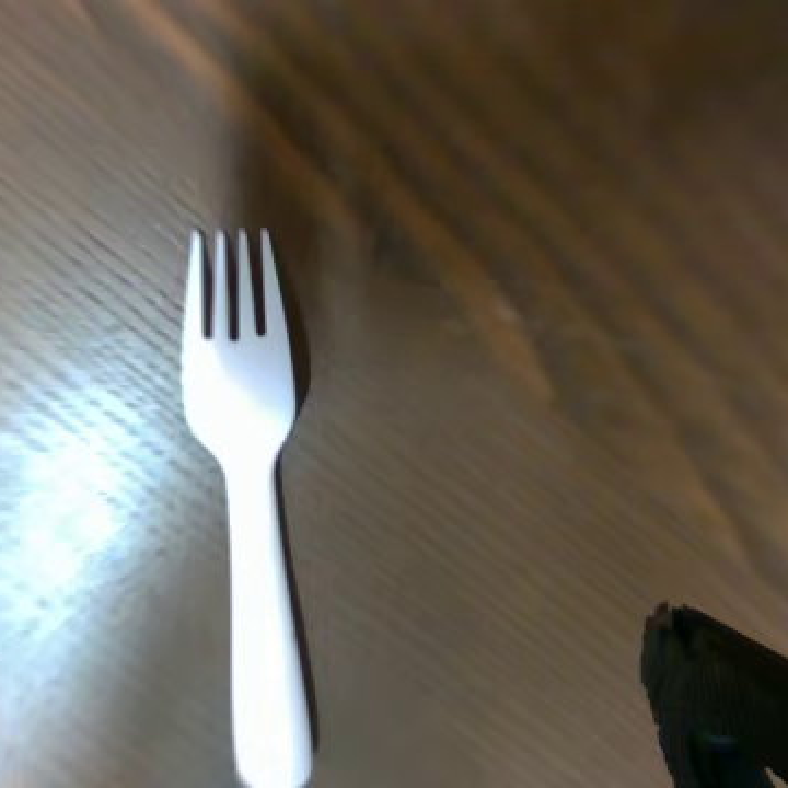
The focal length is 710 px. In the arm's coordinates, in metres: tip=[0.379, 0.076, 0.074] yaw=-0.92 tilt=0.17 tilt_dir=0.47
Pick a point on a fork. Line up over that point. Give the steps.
Fork: pixel (239, 373)
Where the gripper would land: (292, 435)
Gap right in the picture ~ -0.012 m
Gap up in the picture ~ 0.017 m
Picture right, in the arm's axes = (cos(yaw), sin(yaw)) = (cos(-0.92), sin(-0.92)) = (0.606, -0.796)
Picture up, in the arm's axes = (-sin(yaw), cos(yaw)) = (0.796, 0.606)
Move = gap right * picture right + gap up * picture up = -0.012 * (0.606, -0.796) + 0.017 * (0.796, 0.606) = (0.006, 0.020) m
Goal = tip + move = (0.379, 0.076) + (0.006, 0.020) = (0.385, 0.096) m
Length of the move = sqrt(0.006**2 + 0.020**2) = 0.021 m
Lined up to begin with (within 0.02 m)? 0.021 >= 0.02, so no
